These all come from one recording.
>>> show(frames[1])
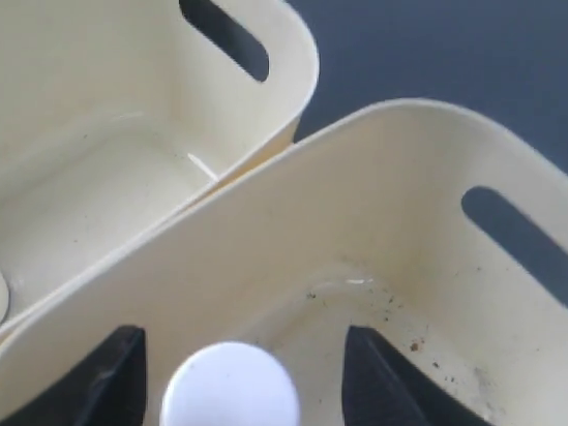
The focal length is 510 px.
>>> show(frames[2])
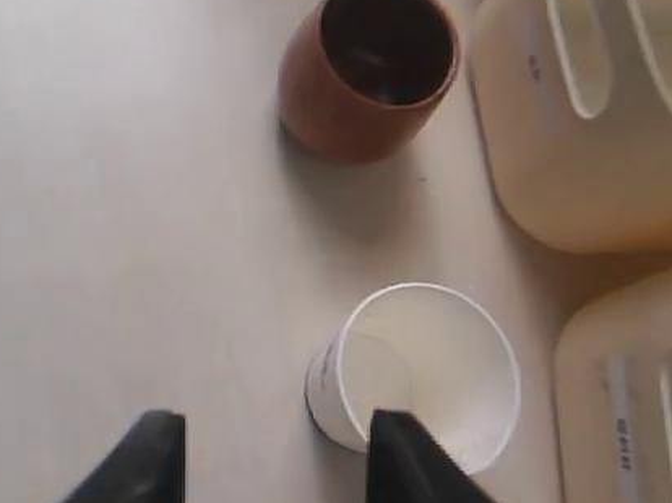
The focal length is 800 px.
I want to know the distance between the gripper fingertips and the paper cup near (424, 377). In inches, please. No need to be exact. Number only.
10
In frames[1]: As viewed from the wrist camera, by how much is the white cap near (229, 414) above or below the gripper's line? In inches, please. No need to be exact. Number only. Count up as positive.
-1
